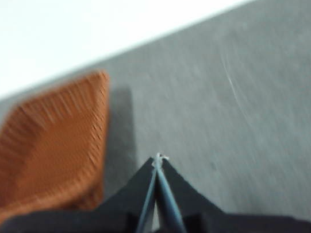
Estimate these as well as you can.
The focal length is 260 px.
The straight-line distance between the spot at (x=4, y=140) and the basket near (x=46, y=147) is 6.5 cm.
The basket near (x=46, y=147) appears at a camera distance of 44.5 cm.
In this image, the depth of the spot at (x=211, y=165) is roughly 31.1 cm.
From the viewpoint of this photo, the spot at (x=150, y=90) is 51.4 cm away.
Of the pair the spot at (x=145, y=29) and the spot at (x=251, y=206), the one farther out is the spot at (x=145, y=29).
